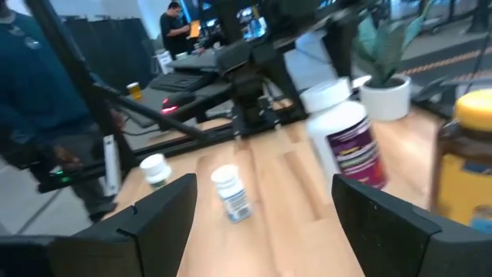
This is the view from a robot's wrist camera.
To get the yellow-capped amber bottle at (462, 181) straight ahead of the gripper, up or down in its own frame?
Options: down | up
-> down
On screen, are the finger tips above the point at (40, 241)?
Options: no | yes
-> yes
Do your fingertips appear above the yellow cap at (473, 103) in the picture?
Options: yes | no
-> no
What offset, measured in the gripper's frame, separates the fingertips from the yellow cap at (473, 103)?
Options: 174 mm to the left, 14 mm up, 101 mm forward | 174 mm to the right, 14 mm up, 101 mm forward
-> 174 mm to the right, 14 mm up, 101 mm forward
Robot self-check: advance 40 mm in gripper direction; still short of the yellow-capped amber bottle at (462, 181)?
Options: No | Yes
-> Yes
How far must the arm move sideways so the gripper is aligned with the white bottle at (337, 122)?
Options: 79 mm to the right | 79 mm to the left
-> 79 mm to the right
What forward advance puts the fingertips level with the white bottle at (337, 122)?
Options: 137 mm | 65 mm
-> 137 mm
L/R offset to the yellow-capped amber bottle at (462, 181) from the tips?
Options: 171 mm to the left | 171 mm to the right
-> 171 mm to the right
